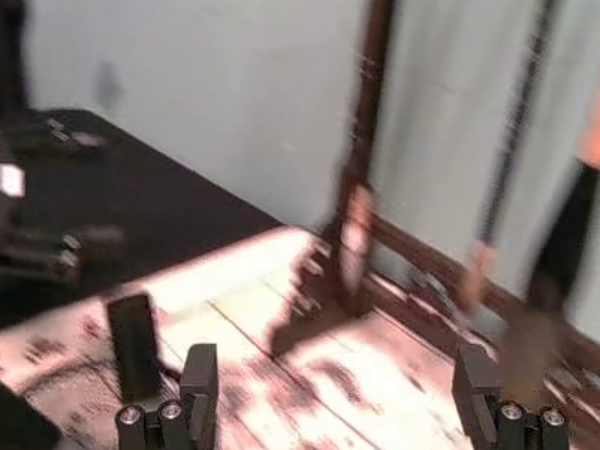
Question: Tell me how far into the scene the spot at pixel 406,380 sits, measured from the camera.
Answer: That's 42.7 cm.

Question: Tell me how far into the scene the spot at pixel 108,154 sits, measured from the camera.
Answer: That's 70.2 cm.

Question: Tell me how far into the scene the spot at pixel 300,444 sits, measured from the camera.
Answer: That's 37.6 cm.

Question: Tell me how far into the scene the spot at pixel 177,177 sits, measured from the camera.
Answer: That's 67.5 cm.

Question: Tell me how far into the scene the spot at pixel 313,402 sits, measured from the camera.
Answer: That's 40.6 cm.

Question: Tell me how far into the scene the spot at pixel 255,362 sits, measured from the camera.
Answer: That's 43.7 cm.

